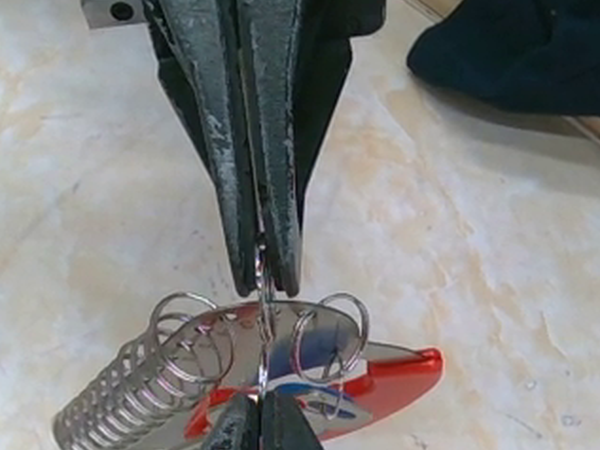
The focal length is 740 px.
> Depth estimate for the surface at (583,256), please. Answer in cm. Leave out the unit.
40.3
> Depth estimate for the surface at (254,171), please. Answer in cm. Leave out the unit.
15.1
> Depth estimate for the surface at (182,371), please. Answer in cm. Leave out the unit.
16.4
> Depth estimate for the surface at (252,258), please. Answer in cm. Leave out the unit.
15.1
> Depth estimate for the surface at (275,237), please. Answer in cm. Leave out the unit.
15.0
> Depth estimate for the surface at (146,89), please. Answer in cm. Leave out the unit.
38.5
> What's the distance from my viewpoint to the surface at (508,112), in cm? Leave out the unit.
44.4
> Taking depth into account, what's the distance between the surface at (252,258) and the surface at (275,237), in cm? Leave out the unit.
0.6
